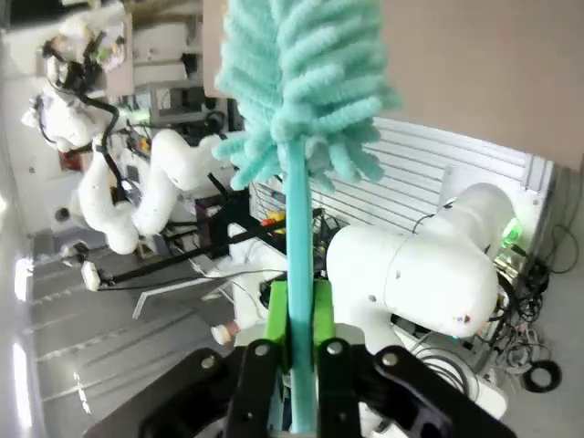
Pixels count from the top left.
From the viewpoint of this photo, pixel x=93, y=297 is 3845 millimeters away.
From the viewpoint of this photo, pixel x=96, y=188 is 917 millimeters away.
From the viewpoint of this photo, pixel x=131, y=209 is 1069 millimeters away.
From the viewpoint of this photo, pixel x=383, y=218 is 864 millimeters away.
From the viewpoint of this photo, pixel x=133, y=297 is 4050 millimeters away.
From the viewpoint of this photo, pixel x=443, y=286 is 343 millimeters away.
